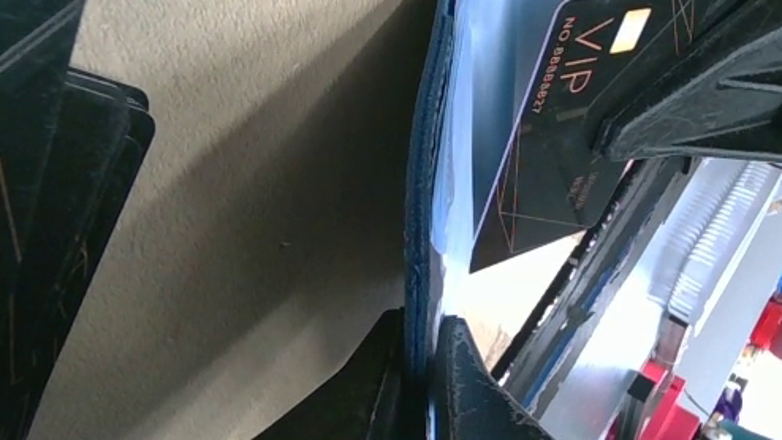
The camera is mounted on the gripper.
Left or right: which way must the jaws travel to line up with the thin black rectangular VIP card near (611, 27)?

Right

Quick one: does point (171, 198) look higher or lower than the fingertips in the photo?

Higher

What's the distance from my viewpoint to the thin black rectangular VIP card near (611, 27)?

Approximately 15.2 cm

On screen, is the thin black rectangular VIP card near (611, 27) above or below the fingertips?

Above

